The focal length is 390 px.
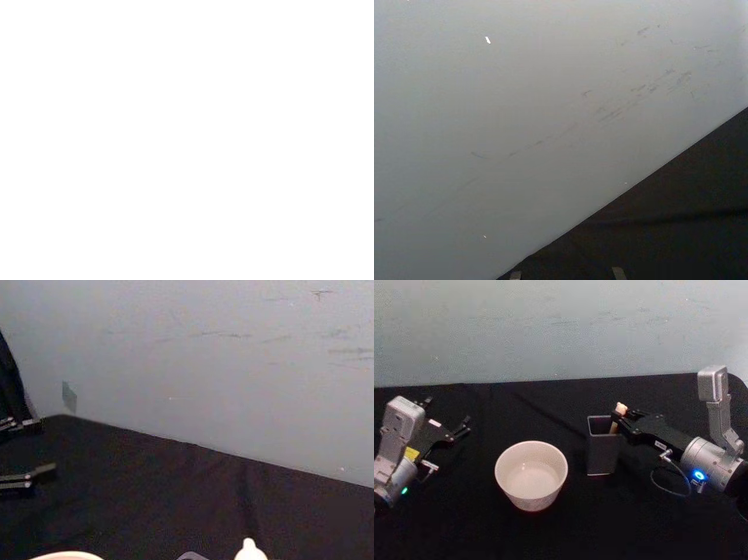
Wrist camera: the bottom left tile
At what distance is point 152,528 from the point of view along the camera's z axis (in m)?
0.447

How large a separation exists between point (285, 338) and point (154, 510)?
25.8cm

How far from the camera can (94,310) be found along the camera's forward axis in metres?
0.665

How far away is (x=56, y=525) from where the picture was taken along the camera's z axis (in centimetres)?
50.2

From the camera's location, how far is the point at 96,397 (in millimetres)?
785

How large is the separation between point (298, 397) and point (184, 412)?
0.213m

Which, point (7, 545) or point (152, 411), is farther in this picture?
point (152, 411)

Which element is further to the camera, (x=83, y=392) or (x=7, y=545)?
(x=83, y=392)

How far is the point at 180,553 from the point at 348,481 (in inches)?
8.60

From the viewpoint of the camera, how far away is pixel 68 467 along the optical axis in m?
0.644

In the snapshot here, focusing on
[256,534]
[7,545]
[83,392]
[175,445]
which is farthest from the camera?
[83,392]

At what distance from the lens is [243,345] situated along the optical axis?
0.476 meters

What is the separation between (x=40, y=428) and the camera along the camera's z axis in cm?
45.0

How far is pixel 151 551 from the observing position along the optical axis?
413 mm

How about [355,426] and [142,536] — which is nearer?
[355,426]

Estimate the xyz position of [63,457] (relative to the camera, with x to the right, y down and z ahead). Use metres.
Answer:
(-0.212, 0.065, 0.686)

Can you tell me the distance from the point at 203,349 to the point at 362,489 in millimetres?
272

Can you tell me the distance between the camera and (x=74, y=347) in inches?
29.91

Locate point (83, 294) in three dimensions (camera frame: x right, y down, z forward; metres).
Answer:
(-0.167, -0.203, 0.667)

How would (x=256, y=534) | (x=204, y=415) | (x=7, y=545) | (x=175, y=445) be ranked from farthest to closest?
(x=175, y=445)
(x=204, y=415)
(x=7, y=545)
(x=256, y=534)

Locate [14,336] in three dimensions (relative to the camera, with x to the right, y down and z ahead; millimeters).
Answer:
(-377, -184, 912)

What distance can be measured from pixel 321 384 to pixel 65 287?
0.482m

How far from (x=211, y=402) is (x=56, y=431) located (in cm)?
39.5
